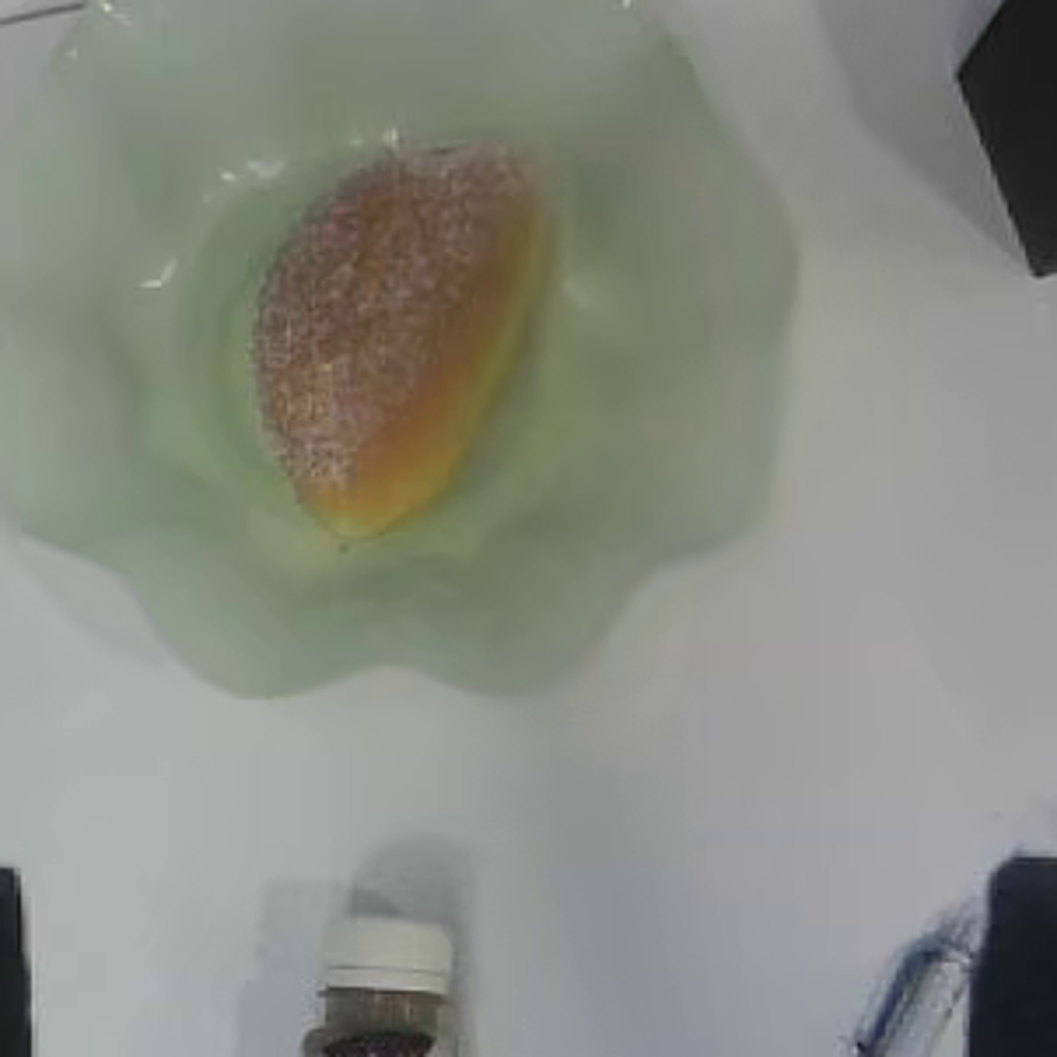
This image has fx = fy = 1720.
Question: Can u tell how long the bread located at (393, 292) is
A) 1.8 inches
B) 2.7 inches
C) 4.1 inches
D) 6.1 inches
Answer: C

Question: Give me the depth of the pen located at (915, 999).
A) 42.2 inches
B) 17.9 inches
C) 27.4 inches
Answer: B

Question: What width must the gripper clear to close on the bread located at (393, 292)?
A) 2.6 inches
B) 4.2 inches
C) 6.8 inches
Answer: A

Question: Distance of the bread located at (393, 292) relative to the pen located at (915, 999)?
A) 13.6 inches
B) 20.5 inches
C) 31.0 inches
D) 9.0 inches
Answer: D

